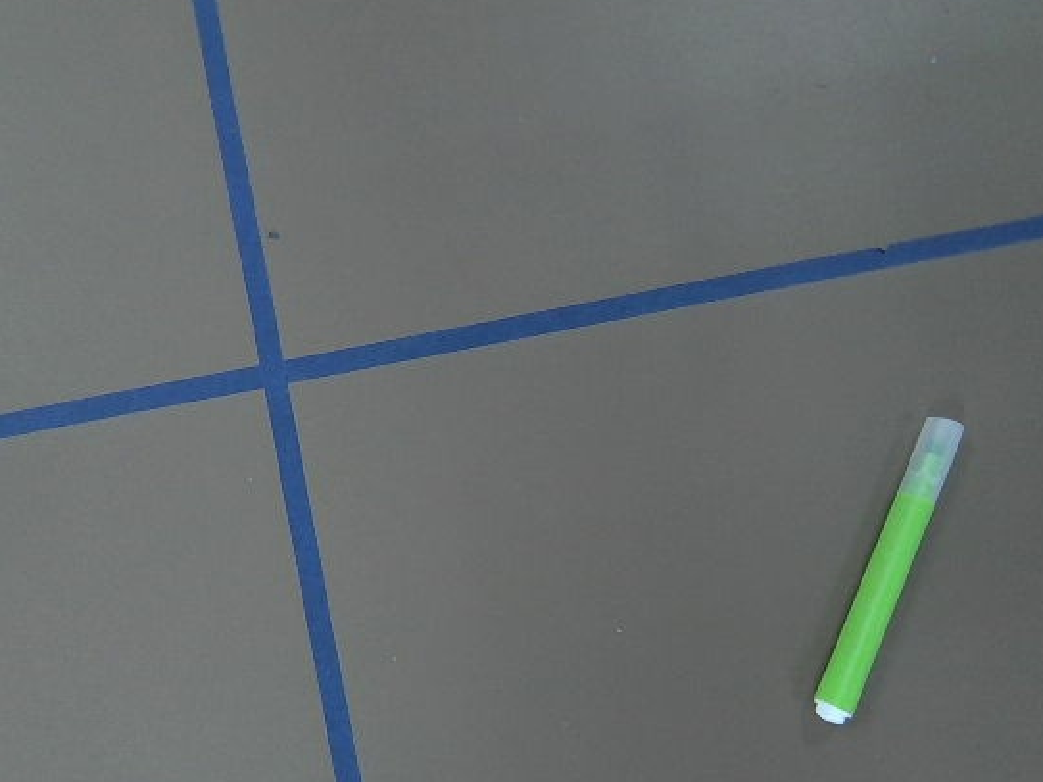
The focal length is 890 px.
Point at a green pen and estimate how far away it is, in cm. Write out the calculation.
Position in the image: (848, 669)
Endpoints: (827, 721), (949, 420)
Apparent size = sqrt((949 - 827)^2 + (721 - 420)^2) = 325 px
Real size: about 13.5 cm
Distance from the camera = focal length * real size / apparent size = 890 * 13.5 / 325 = 37.0 cm
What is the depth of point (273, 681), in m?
0.371
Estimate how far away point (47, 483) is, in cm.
37.4
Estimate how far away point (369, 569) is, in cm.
37.5
